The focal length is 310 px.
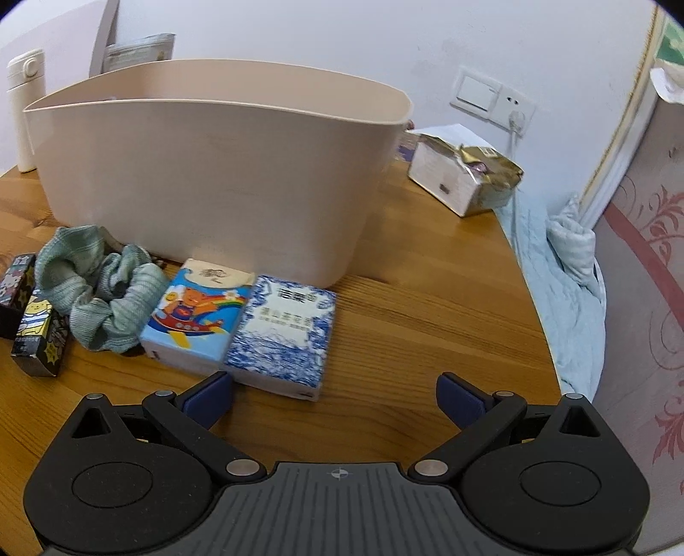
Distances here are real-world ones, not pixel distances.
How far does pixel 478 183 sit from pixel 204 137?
293 millimetres

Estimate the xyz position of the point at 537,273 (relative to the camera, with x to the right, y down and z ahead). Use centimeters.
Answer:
(30.7, -4.3, 42.5)

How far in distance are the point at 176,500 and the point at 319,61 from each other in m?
0.666

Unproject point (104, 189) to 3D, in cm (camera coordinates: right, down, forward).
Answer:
(-14.7, -7.1, 15.2)

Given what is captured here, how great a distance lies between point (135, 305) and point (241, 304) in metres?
0.061

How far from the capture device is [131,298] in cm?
15.2

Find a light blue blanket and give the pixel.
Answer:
(552, 291)

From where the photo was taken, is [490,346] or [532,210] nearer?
[490,346]

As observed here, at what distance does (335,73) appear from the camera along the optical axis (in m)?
0.253

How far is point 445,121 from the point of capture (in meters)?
0.540

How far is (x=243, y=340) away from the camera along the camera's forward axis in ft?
0.497

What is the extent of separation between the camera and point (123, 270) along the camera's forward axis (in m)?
0.160

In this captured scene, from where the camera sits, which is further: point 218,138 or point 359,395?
point 359,395

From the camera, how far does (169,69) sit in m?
0.251

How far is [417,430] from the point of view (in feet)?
0.527

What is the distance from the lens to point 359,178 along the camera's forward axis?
143 mm

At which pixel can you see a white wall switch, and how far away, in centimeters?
(479, 91), 47.8 centimeters

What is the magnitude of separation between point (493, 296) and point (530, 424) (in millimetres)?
199

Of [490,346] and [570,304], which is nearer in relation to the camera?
[490,346]
